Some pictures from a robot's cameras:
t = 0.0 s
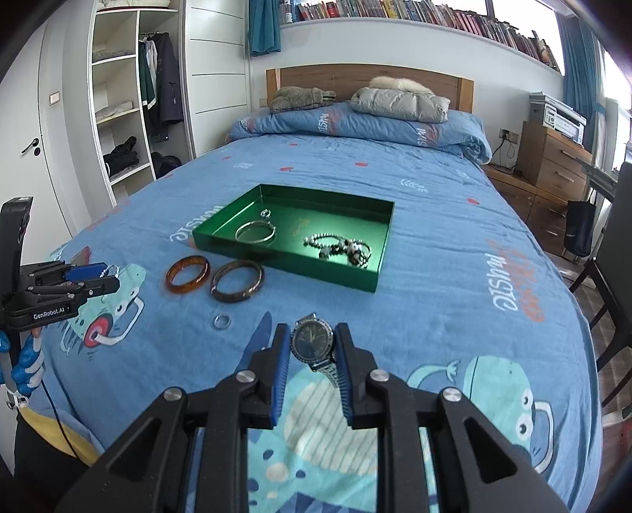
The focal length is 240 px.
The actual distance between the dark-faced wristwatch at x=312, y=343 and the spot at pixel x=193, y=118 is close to 68.8 inches.
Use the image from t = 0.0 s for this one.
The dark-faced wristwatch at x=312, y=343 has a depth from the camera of 4.2 inches.
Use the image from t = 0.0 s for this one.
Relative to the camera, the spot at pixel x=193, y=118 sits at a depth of 50.1 inches.
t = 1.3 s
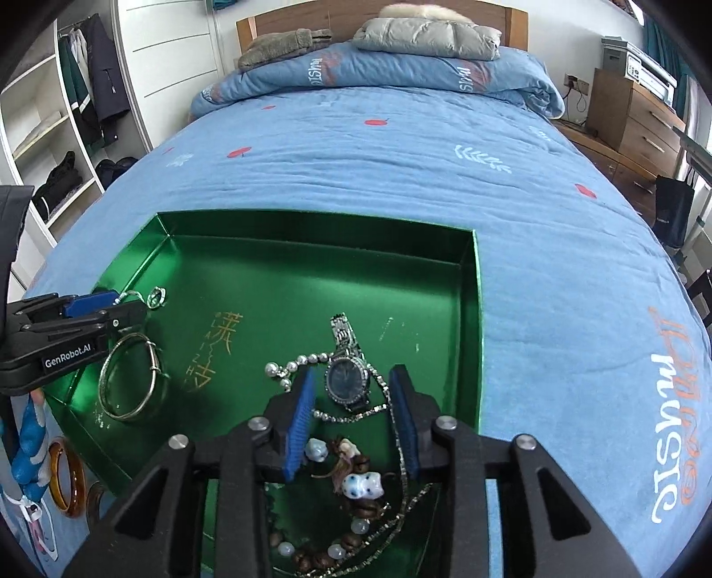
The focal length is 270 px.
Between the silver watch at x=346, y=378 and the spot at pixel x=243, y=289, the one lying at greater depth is the spot at pixel x=243, y=289.
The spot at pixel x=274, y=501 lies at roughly 4.0 inches from the camera.
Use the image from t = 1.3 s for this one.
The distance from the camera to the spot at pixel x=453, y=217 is 9.1 inches.
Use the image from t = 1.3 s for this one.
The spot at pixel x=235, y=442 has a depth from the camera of 2.6 inches.
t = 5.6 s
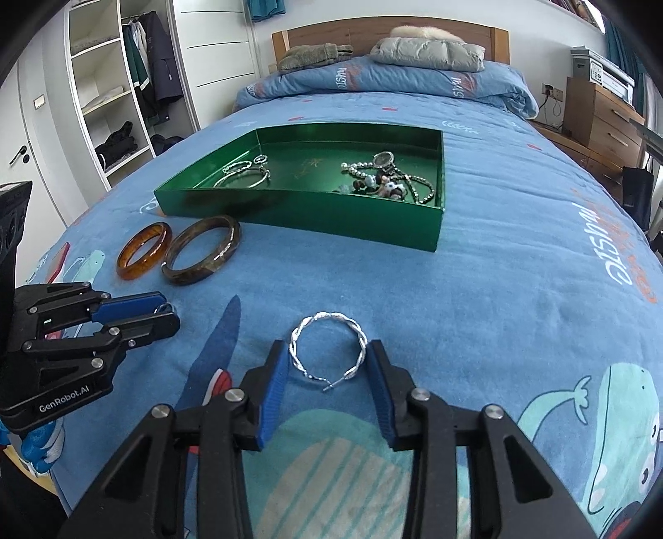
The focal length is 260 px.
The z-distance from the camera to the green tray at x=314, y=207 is 6.8 inches.
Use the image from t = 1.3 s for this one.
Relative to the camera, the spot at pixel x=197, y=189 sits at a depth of 12.4 inches.
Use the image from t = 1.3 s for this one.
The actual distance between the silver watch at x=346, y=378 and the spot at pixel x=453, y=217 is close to 7.2 inches.
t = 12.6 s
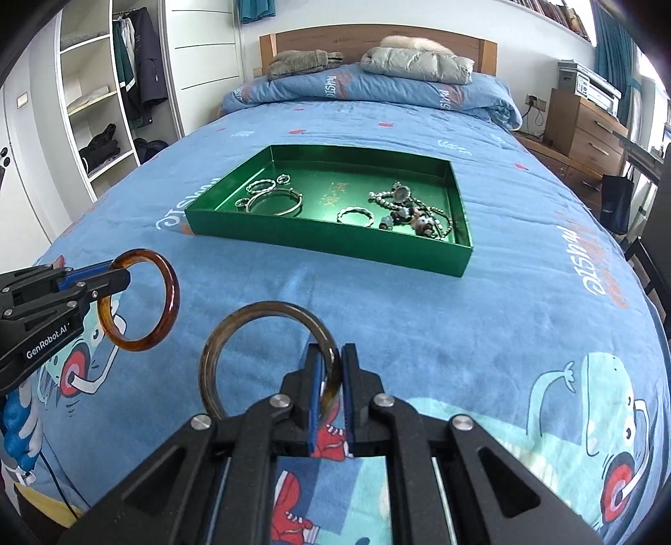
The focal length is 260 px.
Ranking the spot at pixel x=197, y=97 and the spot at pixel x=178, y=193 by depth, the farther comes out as the spot at pixel x=197, y=97.
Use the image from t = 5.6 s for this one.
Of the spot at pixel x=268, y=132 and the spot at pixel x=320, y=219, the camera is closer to the spot at pixel x=320, y=219.
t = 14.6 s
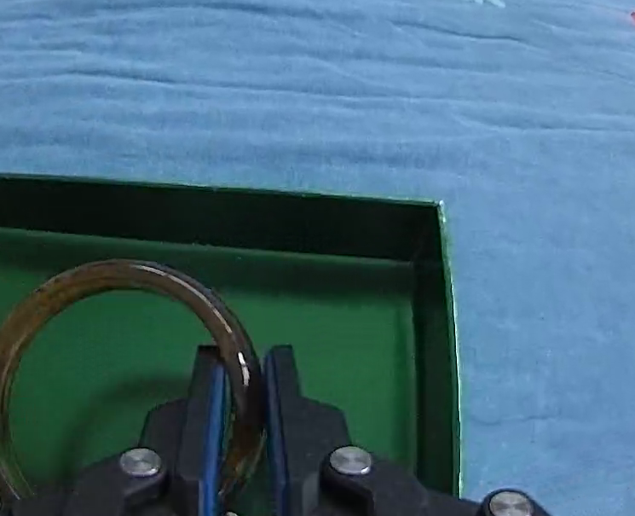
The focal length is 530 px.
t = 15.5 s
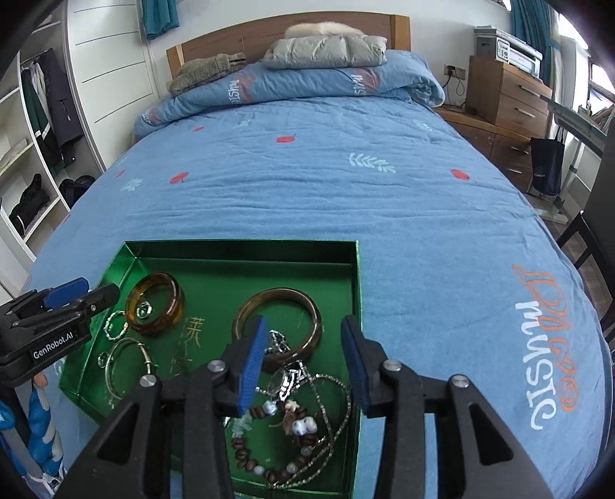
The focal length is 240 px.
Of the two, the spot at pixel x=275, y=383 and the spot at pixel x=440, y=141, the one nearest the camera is the spot at pixel x=275, y=383.
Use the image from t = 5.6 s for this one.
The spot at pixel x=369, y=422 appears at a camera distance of 3.8 inches.
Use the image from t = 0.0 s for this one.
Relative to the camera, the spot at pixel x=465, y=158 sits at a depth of 40.4 inches.
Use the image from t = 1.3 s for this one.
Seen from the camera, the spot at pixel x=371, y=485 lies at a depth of 3.8 inches.
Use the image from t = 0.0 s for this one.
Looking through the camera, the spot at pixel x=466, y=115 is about 41.8 inches away.
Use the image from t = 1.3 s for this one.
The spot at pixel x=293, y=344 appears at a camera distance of 6.2 inches.
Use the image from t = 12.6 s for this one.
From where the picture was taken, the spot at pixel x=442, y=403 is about 5.6 inches away.
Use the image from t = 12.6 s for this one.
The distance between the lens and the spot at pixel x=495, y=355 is 6.2 inches.
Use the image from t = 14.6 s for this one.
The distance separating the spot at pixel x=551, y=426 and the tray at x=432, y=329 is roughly 2.2 inches.
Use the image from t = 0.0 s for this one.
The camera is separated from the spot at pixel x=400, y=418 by 2.0 inches.
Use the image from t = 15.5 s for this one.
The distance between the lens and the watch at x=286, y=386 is 6.1 inches.
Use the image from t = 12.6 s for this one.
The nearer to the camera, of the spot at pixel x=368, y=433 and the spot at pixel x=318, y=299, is the spot at pixel x=368, y=433.
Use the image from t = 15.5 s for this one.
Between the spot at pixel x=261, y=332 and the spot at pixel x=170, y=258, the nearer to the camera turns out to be the spot at pixel x=261, y=332.
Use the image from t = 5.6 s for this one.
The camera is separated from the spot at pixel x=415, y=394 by 3.0 inches.
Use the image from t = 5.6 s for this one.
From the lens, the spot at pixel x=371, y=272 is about 6.0 inches away.
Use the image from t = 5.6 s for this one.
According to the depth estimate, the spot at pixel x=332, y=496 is 3.0 inches from the camera.
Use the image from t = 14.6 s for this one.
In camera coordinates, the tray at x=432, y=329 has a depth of 5.9 inches.
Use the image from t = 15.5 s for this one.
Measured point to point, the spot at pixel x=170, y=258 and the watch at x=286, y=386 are 8.2 inches apart.
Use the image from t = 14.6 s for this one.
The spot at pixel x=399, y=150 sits 8.7 inches from the camera.
